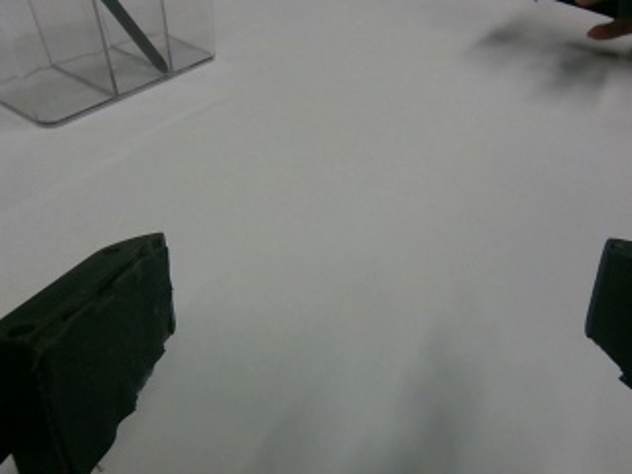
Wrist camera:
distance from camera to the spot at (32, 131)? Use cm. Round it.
22 cm

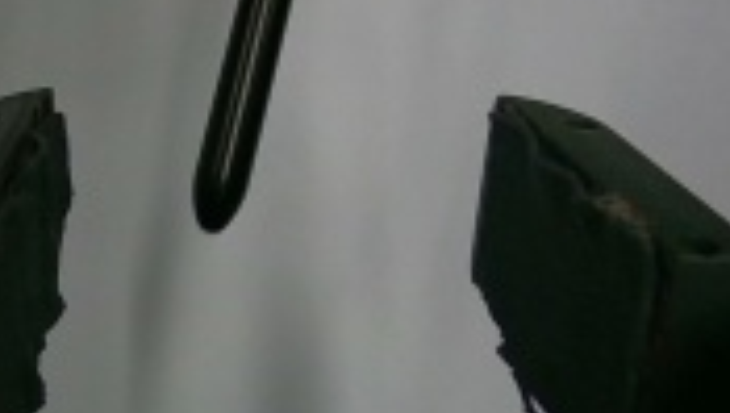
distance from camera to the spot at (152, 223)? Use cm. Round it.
19 cm

